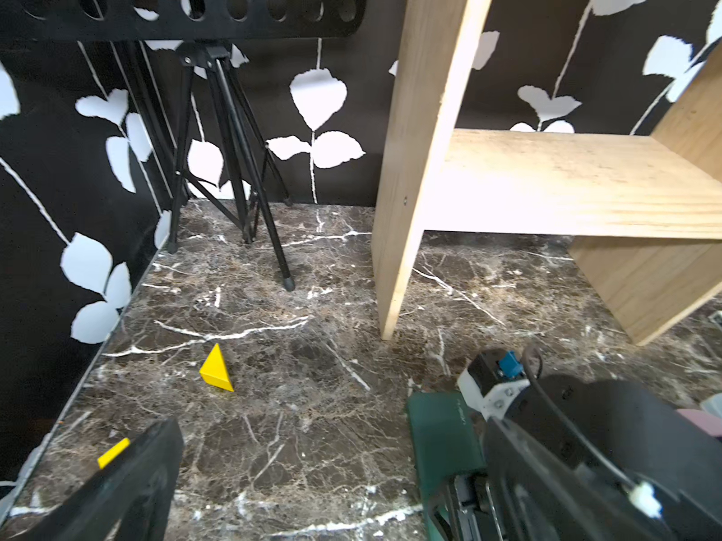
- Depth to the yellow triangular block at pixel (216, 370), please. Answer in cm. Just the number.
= 36.5
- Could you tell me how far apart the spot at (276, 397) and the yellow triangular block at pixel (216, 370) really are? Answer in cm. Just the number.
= 8.0
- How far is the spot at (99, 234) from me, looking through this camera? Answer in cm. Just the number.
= 42.7
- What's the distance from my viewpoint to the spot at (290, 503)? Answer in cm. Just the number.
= 31.3
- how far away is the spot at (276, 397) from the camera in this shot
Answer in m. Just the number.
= 0.378
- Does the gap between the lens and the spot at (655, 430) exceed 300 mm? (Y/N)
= N
